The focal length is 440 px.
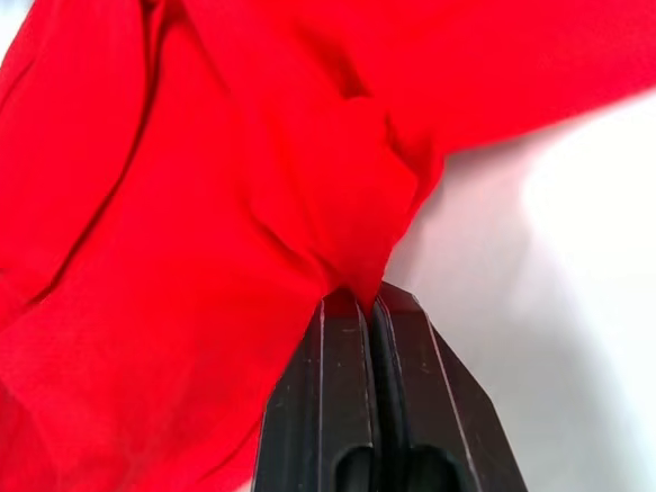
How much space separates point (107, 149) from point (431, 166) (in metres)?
0.134

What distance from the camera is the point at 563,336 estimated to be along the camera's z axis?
9.2cm

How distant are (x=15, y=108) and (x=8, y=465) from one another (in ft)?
0.469

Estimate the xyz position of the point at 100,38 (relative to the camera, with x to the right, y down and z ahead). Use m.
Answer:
(-0.090, -0.082, 0.176)

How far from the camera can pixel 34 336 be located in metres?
0.159

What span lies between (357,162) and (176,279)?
0.242 feet

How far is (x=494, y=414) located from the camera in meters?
0.060

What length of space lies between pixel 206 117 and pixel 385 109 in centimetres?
7.5

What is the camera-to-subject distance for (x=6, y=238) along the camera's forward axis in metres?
0.180

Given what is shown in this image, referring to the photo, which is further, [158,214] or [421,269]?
[158,214]

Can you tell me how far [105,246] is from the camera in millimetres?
162

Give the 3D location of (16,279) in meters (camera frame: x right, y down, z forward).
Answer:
(-0.122, 0.013, 0.174)

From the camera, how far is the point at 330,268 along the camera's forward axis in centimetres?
9.9

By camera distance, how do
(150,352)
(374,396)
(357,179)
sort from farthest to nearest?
(150,352) > (357,179) > (374,396)

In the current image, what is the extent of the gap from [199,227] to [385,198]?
0.069 meters

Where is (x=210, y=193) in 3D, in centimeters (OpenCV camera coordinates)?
(-3.6, -1.7, 13.9)

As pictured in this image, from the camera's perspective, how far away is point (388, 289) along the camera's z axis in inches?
3.13

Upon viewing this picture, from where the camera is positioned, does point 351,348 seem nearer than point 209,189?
Yes

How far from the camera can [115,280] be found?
0.152 meters

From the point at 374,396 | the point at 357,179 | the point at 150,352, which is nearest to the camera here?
the point at 374,396

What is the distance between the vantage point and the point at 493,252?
0.331 ft

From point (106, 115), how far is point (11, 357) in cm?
9.6
